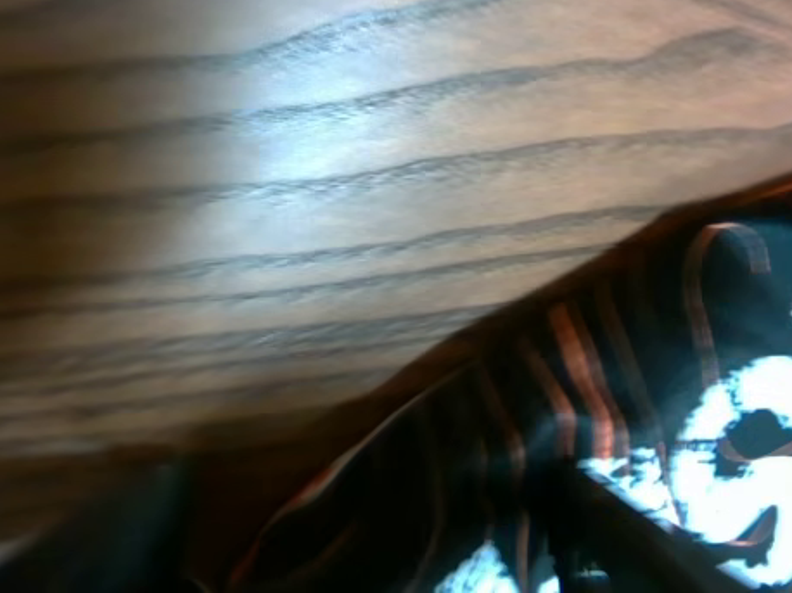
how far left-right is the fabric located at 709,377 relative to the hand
62 millimeters to the right
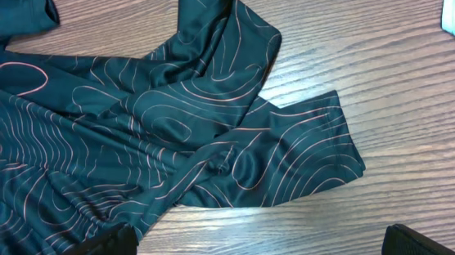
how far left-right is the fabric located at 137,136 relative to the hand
139 millimeters to the left
